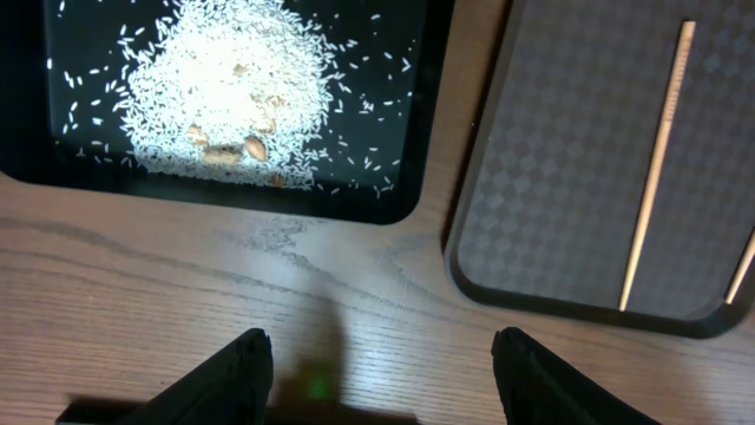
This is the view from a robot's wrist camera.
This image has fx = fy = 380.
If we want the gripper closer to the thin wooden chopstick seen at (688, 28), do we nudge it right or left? right
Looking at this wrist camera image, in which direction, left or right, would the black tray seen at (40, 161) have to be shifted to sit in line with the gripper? right
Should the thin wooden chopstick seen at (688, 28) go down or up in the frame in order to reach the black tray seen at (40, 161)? down
